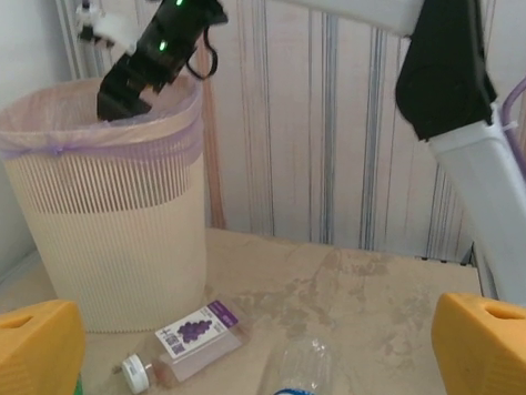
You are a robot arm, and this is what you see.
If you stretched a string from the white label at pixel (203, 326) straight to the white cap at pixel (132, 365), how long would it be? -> Around 3.7 inches, point to point.
